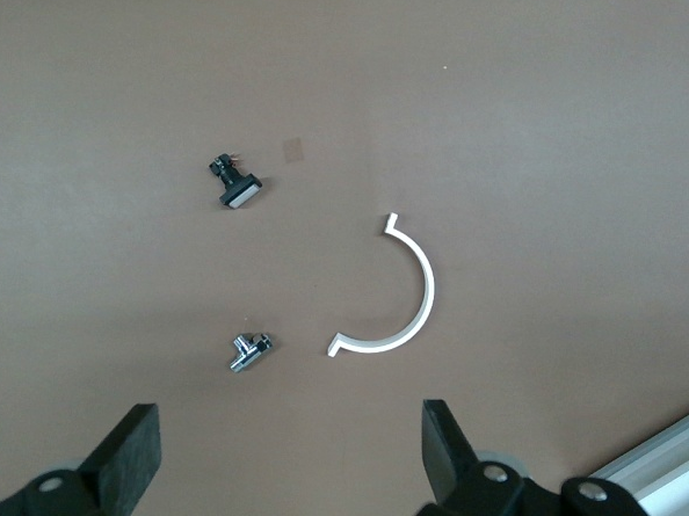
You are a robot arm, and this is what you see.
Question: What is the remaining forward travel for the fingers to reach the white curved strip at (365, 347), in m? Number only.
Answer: 0.390

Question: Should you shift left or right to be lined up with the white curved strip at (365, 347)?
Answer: right

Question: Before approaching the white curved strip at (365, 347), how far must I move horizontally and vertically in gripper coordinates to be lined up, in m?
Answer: right by 0.065; down by 0.103

